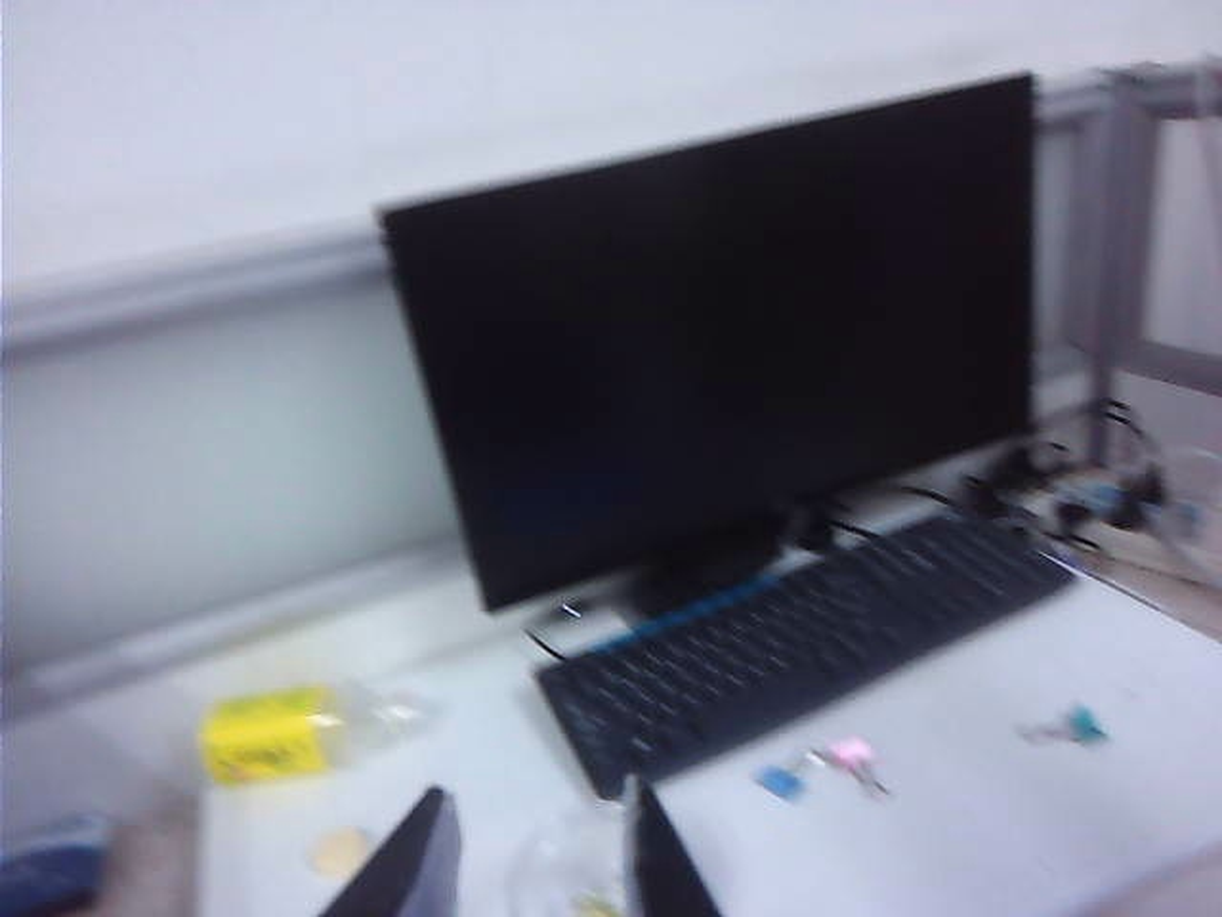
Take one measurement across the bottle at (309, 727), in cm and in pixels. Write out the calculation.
Real size ≈ 6.4 cm
Opposite edges: (302, 685), (317, 770)
Size in the image = √((317 - 302)² + (770 - 685)²) = 86 px
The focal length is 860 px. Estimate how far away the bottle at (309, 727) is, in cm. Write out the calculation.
Depth = focal length × real size / size in the image = 860 × 6.4 / 86 = 64.0 cm
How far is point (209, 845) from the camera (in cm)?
62.2
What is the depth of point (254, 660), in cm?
72.7
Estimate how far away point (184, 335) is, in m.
0.645
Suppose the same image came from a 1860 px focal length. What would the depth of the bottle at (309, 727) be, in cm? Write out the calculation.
Depth = focal length × real size / size in the image = 1860 × 6.4 / 86 = 138.4 cm
